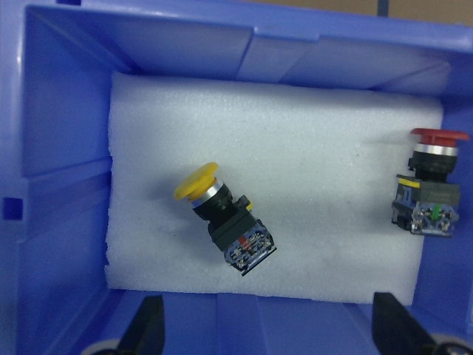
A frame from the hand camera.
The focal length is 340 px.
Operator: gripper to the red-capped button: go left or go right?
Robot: right
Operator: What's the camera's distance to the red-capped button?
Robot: 24.6cm
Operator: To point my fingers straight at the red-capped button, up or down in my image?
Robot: up
